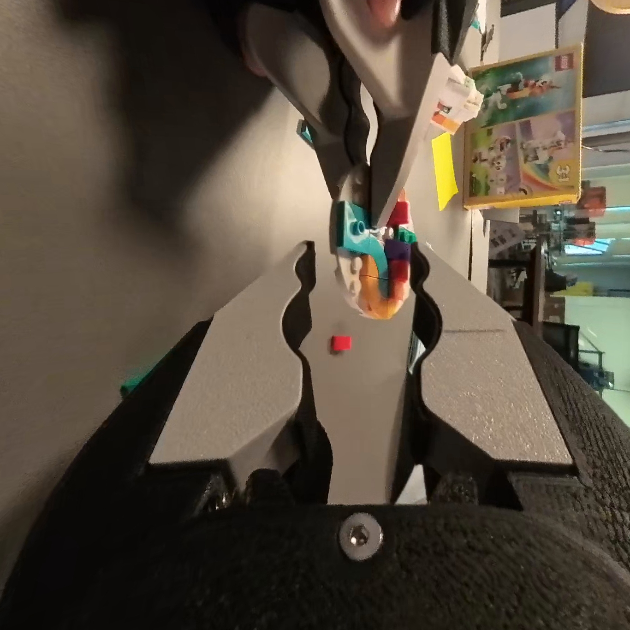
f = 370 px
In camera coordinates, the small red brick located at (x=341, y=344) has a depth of 22.2 cm.
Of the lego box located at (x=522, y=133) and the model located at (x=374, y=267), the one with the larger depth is the lego box.
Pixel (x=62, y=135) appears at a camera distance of 10.4 cm.
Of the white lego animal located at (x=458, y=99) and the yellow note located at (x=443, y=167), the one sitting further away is the yellow note.
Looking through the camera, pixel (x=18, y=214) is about 9.9 cm away.
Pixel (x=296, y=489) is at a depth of 20.3 cm.
